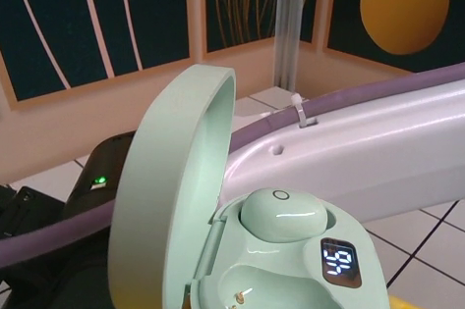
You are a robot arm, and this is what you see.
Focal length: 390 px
### Split the photo with one vertical cut so the lid and the mint earbud @ (280, 216) land in different parts: is the mint earbud @ (280, 216) in the right or left part?
right

### Would the claim 'the mint earbud @ (280, 216) sits to the left of the lid from the camera's view' be accurate?
no

